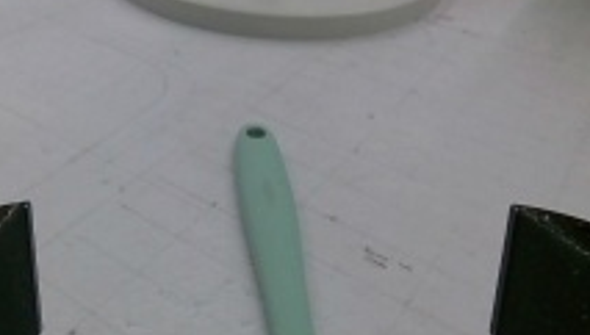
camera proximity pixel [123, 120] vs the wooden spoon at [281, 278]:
wooden spoon at [281, 278]
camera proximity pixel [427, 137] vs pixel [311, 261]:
pixel [311, 261]
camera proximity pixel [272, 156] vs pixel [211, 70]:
pixel [272, 156]
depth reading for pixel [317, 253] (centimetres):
19
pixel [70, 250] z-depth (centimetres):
18
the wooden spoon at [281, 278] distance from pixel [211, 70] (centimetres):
13
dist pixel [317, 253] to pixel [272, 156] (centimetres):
4
